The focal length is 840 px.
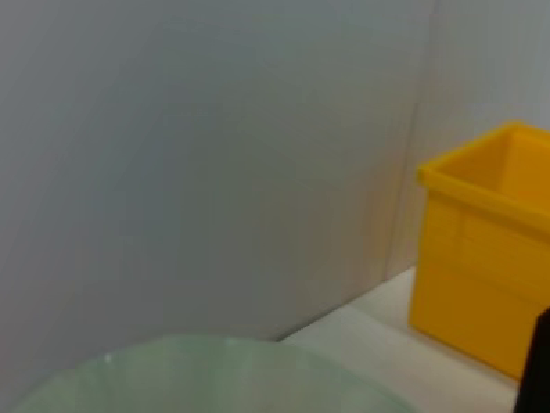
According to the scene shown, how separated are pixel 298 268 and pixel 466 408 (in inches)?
5.08

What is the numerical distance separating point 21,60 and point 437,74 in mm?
333

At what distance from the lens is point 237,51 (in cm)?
41.4

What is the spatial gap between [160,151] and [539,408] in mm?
218

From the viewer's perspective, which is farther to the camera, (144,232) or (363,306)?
(363,306)

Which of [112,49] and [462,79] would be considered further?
[462,79]

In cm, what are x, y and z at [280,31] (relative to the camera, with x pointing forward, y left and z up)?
(43.4, -0.3, 9.1)

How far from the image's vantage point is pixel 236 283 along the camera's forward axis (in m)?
0.489

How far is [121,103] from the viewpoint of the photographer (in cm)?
37.0

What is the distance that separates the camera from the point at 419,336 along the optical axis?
57.7cm

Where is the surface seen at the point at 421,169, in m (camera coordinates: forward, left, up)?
(0.521, -0.090, 0.023)

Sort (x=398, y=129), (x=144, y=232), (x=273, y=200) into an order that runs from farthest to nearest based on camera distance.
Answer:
(x=398, y=129)
(x=273, y=200)
(x=144, y=232)

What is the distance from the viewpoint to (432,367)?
54.6cm

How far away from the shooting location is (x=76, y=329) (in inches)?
15.91

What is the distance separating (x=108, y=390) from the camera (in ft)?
1.356

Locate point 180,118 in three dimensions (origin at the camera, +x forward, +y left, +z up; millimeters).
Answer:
(402, 45, 42)

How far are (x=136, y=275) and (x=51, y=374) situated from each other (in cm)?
6.2

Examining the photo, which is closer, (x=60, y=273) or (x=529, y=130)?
(x=60, y=273)

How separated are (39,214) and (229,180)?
0.119 meters

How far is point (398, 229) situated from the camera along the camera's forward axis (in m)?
0.621

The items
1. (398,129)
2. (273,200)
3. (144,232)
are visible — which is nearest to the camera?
(144,232)

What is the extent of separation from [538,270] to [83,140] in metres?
0.282

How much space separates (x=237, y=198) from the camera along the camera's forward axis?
46.0 cm
